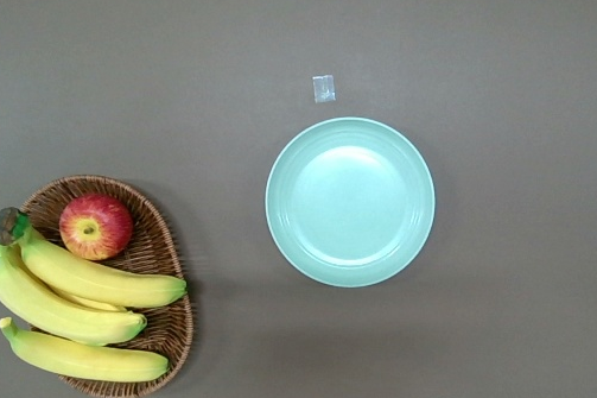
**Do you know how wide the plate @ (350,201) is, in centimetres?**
19.9 cm

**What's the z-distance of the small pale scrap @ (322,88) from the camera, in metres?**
0.545 m

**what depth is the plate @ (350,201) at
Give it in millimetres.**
555 mm

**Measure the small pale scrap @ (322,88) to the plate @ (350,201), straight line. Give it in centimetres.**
13.8 cm

